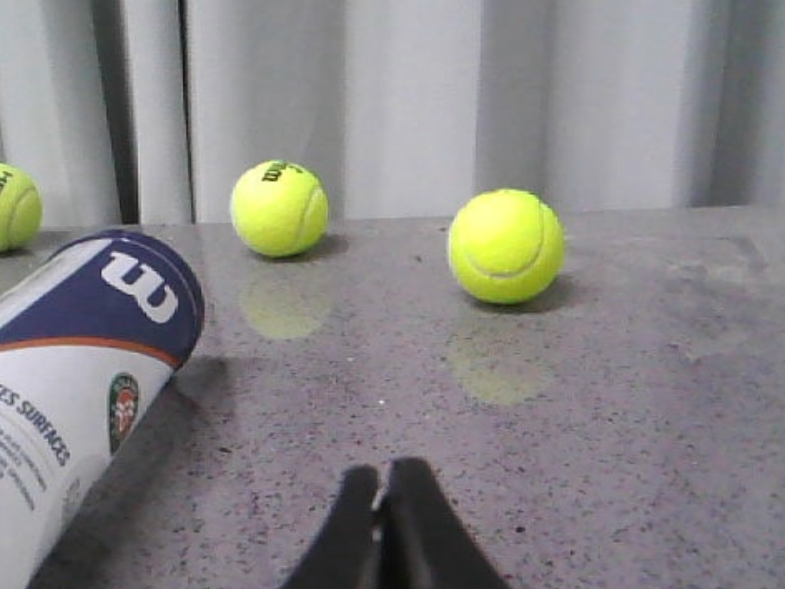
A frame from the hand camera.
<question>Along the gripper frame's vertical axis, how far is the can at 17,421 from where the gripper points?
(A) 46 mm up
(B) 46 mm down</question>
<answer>B</answer>
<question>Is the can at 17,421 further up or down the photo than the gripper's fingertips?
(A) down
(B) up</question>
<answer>B</answer>
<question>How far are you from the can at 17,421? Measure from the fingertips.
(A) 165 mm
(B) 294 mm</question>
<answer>A</answer>
